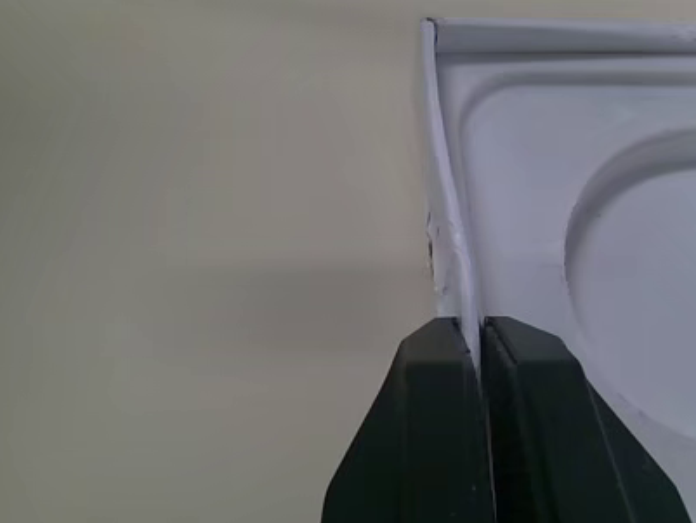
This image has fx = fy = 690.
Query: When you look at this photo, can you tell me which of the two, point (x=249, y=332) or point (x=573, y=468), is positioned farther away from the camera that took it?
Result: point (x=249, y=332)
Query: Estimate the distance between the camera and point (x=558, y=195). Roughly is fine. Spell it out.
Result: one hundred thirteen millimetres
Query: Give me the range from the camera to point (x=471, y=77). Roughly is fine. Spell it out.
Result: one hundred twenty-one millimetres
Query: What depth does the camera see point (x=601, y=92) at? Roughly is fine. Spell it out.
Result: one hundred twenty-two millimetres
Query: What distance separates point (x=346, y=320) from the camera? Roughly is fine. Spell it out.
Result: one hundred seventeen millimetres
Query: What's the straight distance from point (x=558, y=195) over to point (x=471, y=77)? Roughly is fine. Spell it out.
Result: twenty-seven millimetres
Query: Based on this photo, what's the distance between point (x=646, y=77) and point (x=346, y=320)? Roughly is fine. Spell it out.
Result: seventy-one millimetres
